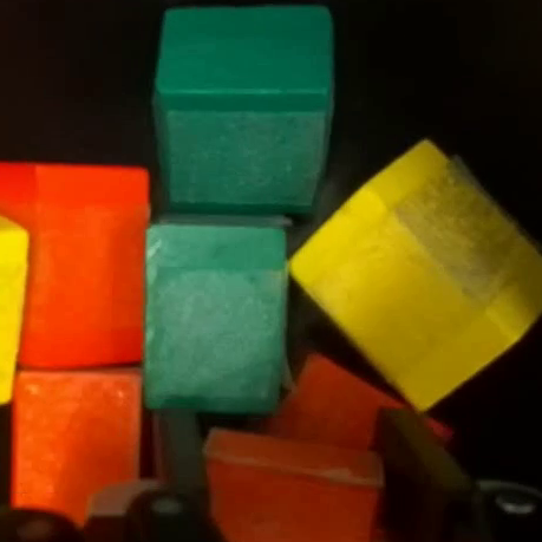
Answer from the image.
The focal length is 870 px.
Operator: To tow the red block at column 79, row 204 over to the yellow block at column 420, row 267, which way should the robot drag it, right or left?
Robot: right
Operator: If this photo were flipped left-to-right, would the red block at column 79, row 204 appear to the right or left of the green block at column 242, row 102?
Robot: right
Operator: Taking max over x of the image's centre point and the yellow block at column 420, row 267, which would be picked, the object or the centre?
Robot: the object
